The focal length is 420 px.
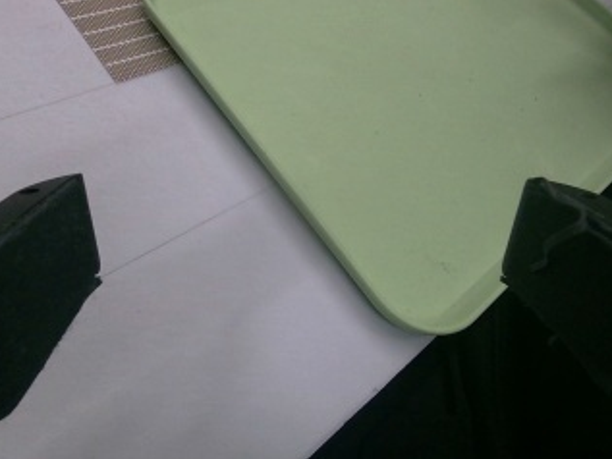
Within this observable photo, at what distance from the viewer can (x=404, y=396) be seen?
193 mm

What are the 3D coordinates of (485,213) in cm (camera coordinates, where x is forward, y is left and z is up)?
(25.2, -10.3, 1.0)

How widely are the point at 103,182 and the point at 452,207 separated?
18.6cm

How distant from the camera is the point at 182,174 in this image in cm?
20.2

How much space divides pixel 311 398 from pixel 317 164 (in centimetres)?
11.8

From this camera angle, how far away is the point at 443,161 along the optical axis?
26.0cm

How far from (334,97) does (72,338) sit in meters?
0.191

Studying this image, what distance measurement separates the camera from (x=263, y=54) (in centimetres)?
25.1

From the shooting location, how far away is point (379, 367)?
0.192 m

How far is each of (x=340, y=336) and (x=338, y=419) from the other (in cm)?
3.5

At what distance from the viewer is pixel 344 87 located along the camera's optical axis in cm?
26.1

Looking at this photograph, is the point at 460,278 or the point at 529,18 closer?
the point at 460,278

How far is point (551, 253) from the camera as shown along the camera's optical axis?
0.256 ft

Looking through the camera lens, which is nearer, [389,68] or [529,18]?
[389,68]

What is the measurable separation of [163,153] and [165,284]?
0.069m

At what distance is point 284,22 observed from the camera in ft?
0.887

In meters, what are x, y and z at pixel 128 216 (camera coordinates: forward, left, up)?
(0.183, 0.080, 0.006)

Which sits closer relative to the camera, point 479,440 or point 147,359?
point 147,359

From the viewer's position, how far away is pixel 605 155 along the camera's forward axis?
0.313 m

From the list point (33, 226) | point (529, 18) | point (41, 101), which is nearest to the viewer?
point (33, 226)

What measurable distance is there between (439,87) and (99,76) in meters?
0.213

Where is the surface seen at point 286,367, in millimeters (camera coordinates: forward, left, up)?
(178, 8, -59)

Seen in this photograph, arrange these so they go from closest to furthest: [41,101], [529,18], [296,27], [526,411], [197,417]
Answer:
1. [197,417]
2. [41,101]
3. [526,411]
4. [296,27]
5. [529,18]
